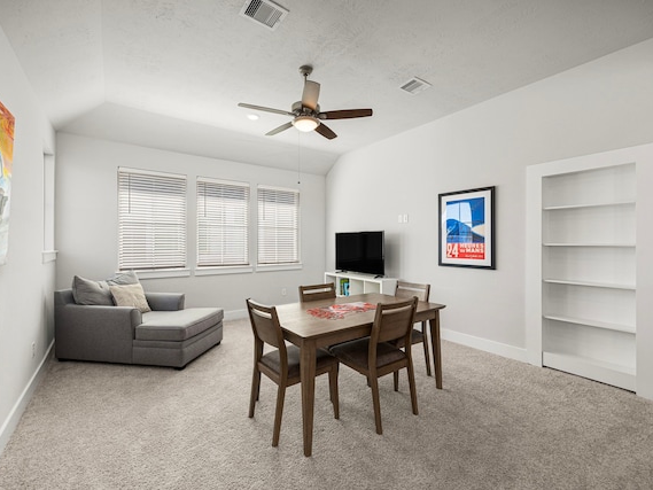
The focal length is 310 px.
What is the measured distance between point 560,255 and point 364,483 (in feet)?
9.87

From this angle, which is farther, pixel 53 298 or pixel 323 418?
pixel 53 298

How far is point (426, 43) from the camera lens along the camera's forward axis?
2.57 meters

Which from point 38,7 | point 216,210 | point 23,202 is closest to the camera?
point 38,7

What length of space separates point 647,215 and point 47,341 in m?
5.84

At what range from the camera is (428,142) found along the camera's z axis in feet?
14.2

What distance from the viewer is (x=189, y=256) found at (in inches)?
192

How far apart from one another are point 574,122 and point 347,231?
139 inches

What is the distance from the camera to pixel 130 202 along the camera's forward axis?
4428 mm

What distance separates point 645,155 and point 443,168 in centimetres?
192

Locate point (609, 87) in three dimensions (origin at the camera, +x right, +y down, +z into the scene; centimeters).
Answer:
(253, -141, 282)

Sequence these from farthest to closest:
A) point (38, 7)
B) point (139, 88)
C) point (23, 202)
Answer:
1. point (139, 88)
2. point (23, 202)
3. point (38, 7)

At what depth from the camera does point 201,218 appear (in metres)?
5.00

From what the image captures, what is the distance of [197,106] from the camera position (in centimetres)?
377

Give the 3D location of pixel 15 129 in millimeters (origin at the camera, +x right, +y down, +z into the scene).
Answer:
(-2215, -826, 2214)

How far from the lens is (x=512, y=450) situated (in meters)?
1.96

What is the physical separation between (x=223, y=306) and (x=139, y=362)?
6.26 ft

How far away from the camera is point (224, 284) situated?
5.16 meters

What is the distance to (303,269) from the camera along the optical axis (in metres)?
6.08

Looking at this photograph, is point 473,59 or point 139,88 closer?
point 473,59

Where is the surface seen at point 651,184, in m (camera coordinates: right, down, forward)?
(2.67, -0.50, 2.59)

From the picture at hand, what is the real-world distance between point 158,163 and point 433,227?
160 inches

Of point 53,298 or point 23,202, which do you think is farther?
point 53,298
